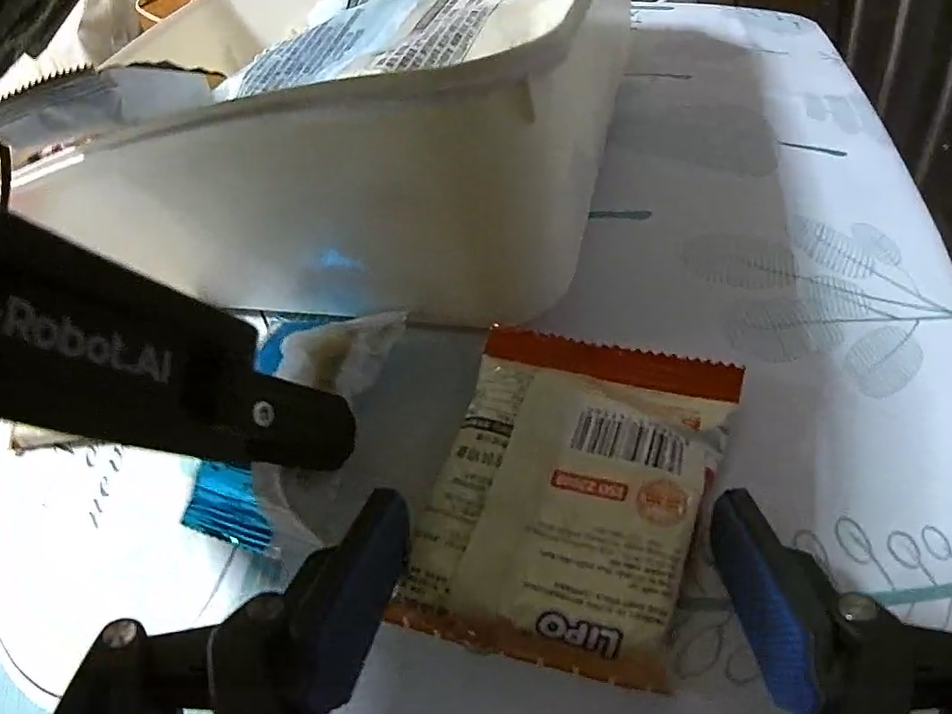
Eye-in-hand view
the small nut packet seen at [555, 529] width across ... 61 mm
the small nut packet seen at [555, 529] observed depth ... 117 mm
